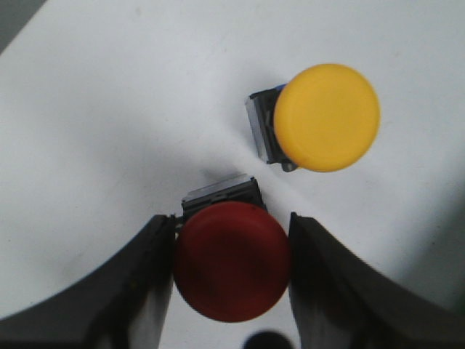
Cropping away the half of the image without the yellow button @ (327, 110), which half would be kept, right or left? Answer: right
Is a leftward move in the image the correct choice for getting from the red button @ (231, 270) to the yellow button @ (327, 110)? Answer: no
